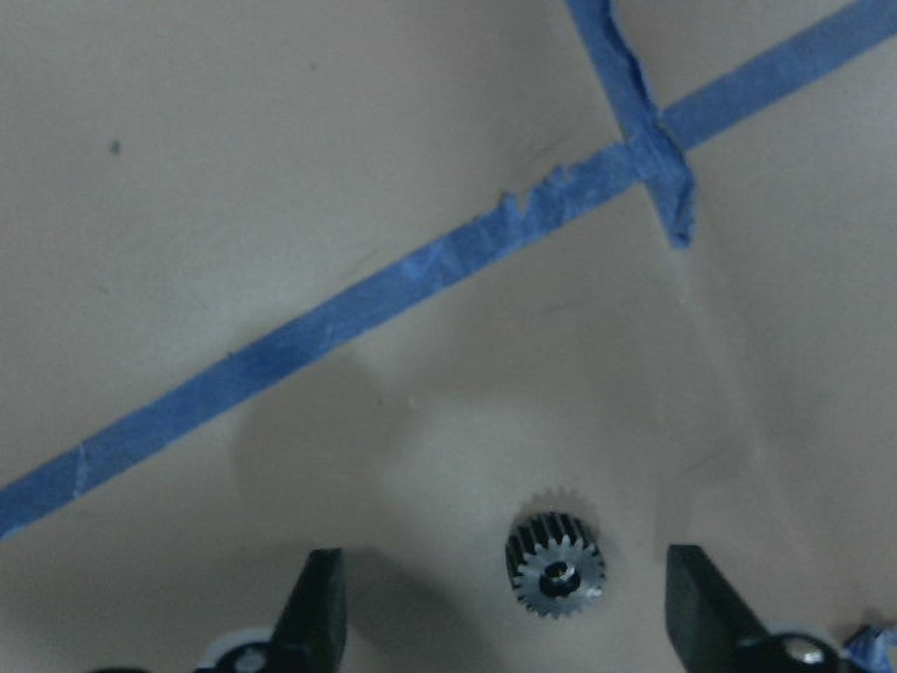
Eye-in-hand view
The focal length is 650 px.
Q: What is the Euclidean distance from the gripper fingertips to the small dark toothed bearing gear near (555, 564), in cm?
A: Something like 1.7 cm.
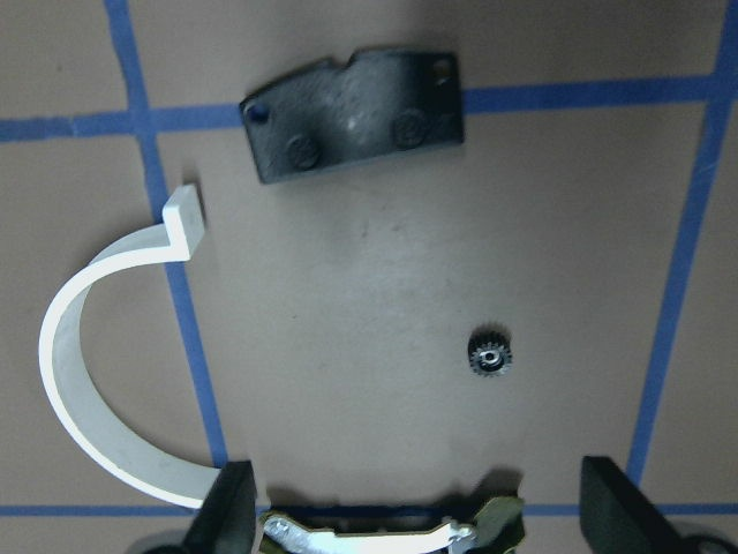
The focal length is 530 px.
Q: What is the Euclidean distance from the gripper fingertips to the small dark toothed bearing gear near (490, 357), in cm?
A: Something like 12.0 cm.
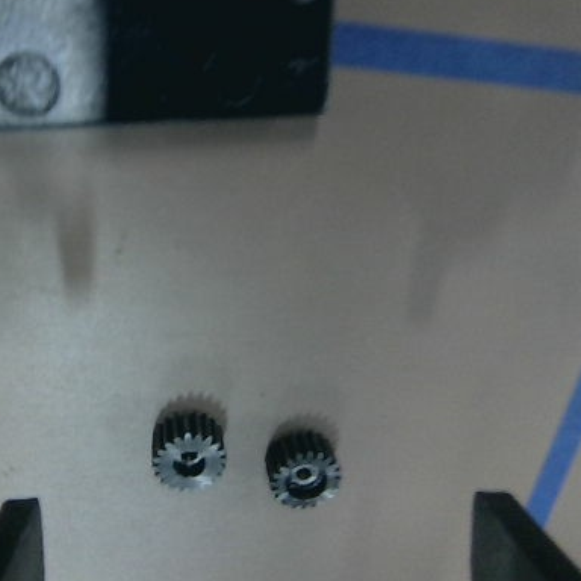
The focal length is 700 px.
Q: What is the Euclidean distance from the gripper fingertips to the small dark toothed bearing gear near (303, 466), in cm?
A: Something like 5.3 cm.
